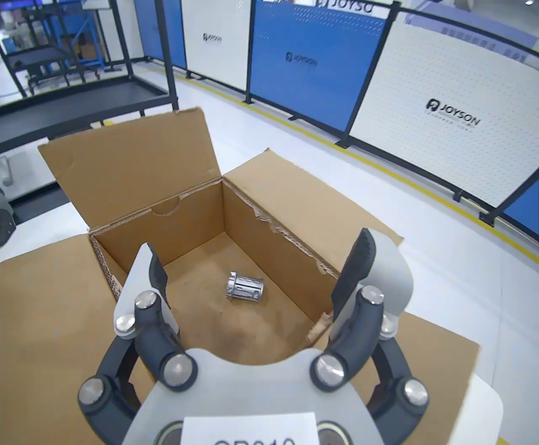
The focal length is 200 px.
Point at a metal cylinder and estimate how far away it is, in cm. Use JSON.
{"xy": [242, 288], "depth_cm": 36.4}
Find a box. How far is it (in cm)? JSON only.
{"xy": [143, 180], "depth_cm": 30.6}
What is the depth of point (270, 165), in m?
0.397
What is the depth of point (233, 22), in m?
2.108
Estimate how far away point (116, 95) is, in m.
0.658
